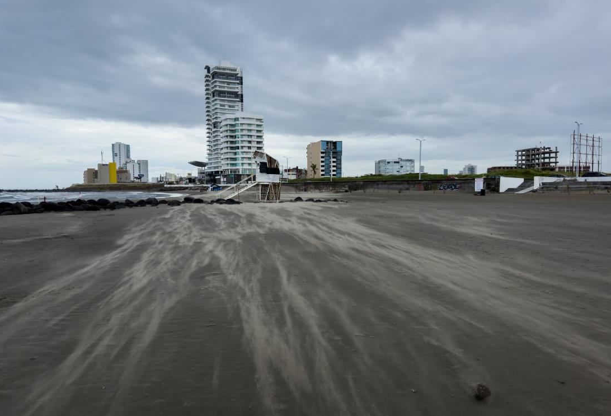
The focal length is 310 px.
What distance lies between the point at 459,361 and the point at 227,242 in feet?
25.4

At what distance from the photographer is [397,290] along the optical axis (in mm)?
5369

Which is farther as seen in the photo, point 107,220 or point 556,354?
point 107,220

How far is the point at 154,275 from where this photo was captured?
6383 mm

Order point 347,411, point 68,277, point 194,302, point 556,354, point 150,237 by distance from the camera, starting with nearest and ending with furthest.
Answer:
1. point 347,411
2. point 556,354
3. point 194,302
4. point 68,277
5. point 150,237

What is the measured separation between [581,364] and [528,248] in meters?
6.29

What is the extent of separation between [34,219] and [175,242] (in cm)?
1296

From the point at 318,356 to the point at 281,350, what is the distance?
0.44 meters

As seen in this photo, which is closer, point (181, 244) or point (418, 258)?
point (418, 258)

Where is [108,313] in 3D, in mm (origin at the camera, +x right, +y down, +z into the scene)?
(-2846, 1522, 4504)

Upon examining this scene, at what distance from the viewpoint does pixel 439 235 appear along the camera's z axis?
10.7 m

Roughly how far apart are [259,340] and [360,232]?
26.9 feet

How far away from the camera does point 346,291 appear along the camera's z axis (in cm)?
533

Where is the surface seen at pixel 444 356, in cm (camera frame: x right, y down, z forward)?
(147, 158, 330)

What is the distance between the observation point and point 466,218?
1585cm

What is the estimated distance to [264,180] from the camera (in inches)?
1372

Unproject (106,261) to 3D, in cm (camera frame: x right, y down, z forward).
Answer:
(-479, 130, 750)

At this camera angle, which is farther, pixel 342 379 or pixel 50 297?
pixel 50 297

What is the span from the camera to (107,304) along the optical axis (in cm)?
483

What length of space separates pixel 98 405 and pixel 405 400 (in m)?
2.60

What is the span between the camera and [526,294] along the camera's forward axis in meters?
5.11

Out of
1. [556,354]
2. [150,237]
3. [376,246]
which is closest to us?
[556,354]

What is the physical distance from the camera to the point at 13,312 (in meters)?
4.53
